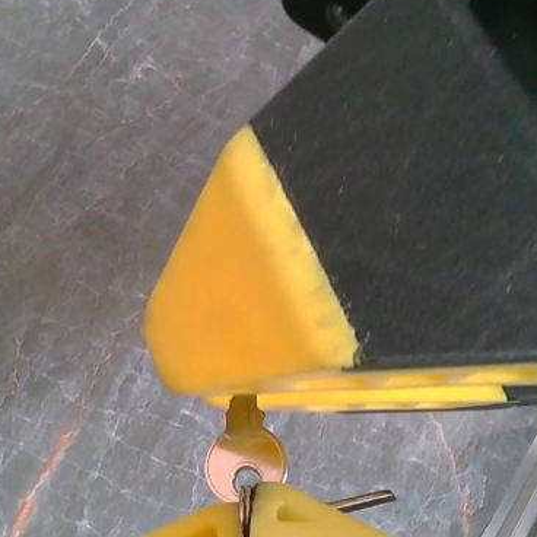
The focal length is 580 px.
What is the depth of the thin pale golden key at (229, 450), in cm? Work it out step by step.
True size ≈ 1.2 cm
Opposite edges: (206, 460), (271, 433)
Apparent size = √((271 − 206)² + (460 − 433)²) = 70 px
Distance = focal length × true size ÷ apparent size = 580 × 1.2 ÷ 70 = 9.9 cm
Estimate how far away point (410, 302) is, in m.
0.07
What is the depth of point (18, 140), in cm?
30.6
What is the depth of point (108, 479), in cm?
25.6
